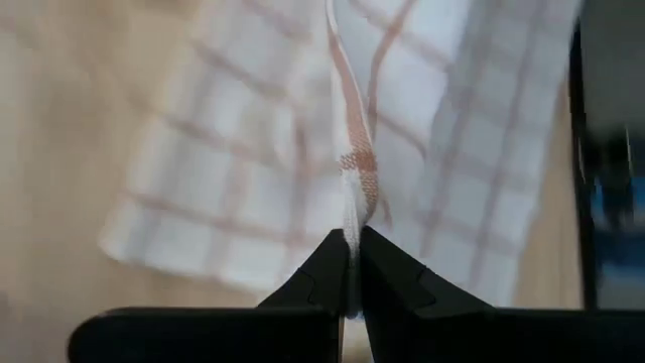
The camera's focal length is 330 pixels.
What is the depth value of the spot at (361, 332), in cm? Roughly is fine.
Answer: 28 cm
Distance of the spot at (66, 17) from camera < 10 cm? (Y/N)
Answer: N
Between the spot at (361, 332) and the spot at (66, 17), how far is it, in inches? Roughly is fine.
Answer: 15 in
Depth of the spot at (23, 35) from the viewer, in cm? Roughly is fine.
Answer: 27 cm
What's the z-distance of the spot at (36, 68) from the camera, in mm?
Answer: 265 mm
